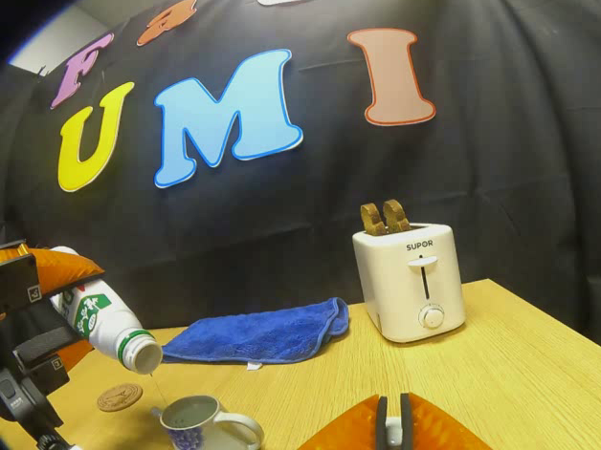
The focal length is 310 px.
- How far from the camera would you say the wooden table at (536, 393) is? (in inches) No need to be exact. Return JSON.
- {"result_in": 7}
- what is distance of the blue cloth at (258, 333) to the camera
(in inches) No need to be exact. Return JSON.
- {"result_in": 18}
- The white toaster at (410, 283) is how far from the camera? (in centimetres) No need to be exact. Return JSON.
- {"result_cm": 36}
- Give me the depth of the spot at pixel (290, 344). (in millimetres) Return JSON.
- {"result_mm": 424}
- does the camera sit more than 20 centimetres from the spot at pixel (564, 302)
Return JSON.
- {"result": true}
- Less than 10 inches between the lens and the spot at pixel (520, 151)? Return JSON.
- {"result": false}
